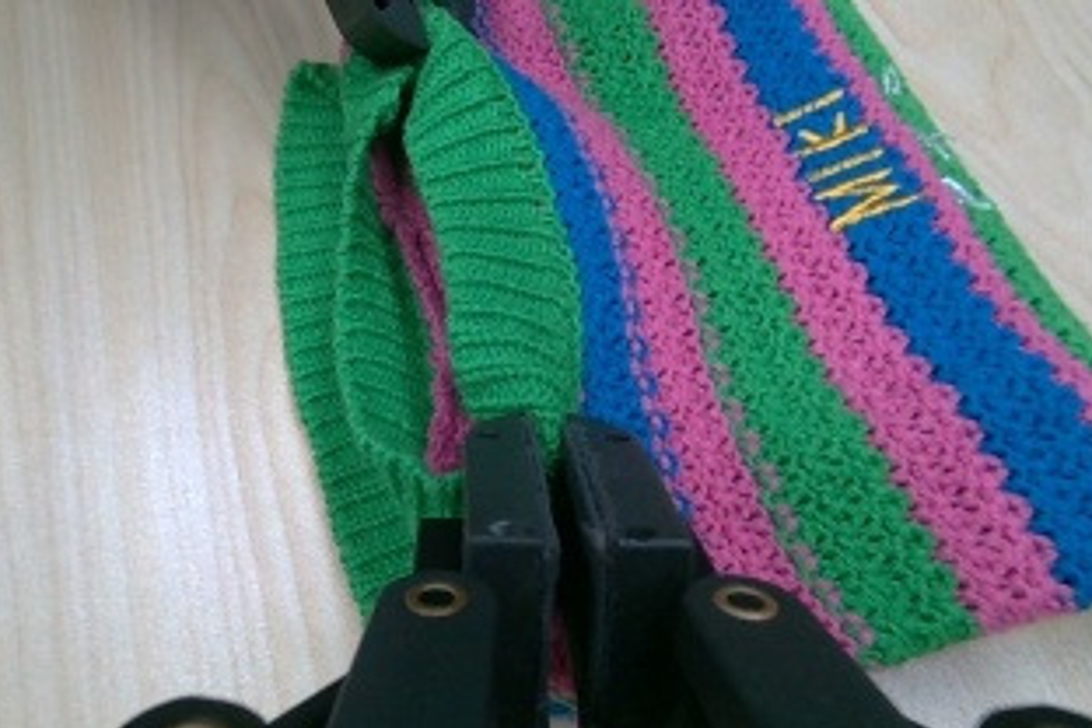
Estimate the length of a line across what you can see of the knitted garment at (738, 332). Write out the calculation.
Real size ≈ 13.5 cm
Opposite edges: (285, 332), (1083, 332)
Size in the image = 1083 - 285 = 798 px
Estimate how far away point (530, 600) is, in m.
0.07
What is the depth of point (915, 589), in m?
0.09
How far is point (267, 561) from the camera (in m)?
0.14
